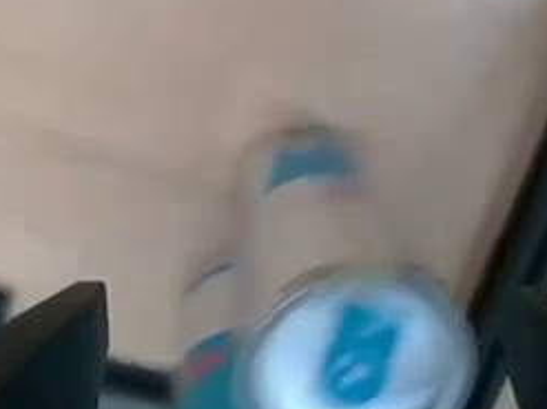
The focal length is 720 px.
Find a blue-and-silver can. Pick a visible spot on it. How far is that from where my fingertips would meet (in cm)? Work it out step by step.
Where the fingertips would meet: at (307, 303), depth ≈ 10.9 cm
Blue-and-silver can: at (357, 363), depth ≈ 16.5 cm
Forward = object depth - fingertip depth = 16.5 - 10.9 = 5.6 cm
Right of the fingertips ≈ 1.7 cm
Down from the fingertips ≈ 2.4 cm
Straight-line distance = √(forward² + right² + down²) = √(5.6² + 1.7² + 2.4²) = 6.3 cm
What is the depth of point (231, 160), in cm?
28.8
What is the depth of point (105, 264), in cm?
30.1
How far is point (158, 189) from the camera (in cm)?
29.1
